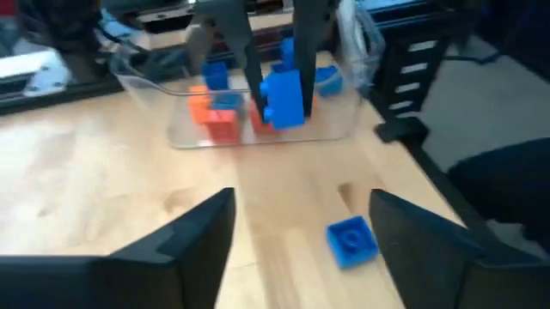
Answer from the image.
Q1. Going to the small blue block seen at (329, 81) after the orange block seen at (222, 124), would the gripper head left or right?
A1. right

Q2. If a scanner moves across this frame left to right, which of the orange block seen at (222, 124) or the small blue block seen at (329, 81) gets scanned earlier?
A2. the orange block

